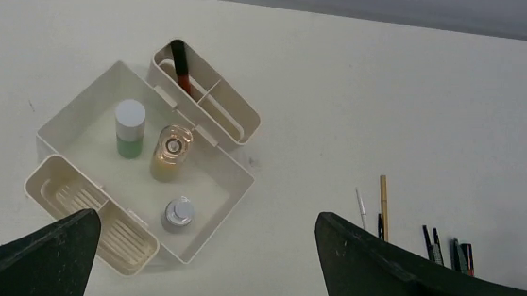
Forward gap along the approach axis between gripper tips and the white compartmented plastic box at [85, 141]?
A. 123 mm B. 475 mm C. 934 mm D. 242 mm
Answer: D
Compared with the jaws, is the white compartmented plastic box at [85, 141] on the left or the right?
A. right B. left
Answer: B
